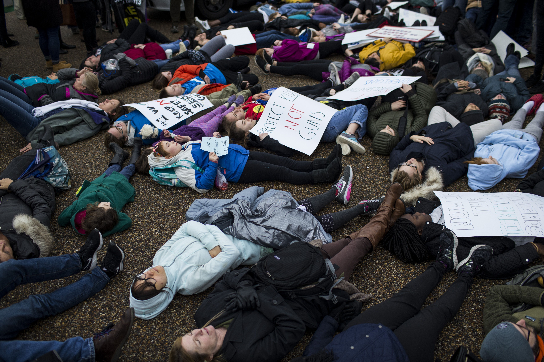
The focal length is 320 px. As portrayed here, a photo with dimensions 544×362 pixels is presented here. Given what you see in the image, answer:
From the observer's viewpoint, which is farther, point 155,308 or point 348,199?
point 348,199

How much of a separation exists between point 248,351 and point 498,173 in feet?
11.2

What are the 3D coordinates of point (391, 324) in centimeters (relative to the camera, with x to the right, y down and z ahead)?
(92, 110, 244)

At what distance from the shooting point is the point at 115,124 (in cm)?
482

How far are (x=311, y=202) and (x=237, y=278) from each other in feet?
4.33

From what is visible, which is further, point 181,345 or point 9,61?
point 9,61

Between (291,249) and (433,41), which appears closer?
(291,249)

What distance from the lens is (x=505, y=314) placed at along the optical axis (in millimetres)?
2447

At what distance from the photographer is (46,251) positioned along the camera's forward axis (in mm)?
3199

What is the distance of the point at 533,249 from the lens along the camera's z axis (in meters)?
2.83

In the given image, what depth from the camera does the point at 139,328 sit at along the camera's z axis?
8.84ft

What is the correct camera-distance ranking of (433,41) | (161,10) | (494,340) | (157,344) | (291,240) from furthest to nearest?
1. (161,10)
2. (433,41)
3. (291,240)
4. (157,344)
5. (494,340)

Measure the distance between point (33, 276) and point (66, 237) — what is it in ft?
2.82

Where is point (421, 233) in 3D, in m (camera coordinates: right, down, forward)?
(1.50, 0.53, 3.19)

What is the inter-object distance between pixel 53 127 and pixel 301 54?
15.4ft

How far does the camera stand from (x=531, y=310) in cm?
243

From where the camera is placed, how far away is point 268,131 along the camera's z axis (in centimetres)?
443

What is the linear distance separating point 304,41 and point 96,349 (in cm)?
713

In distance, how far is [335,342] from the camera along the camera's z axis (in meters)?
2.27

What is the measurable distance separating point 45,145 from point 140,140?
1166 millimetres

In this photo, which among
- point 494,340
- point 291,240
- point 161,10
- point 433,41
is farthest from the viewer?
point 161,10

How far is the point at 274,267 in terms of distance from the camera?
262 centimetres

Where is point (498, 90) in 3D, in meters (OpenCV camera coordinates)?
(3.55, -1.42, 4.97)
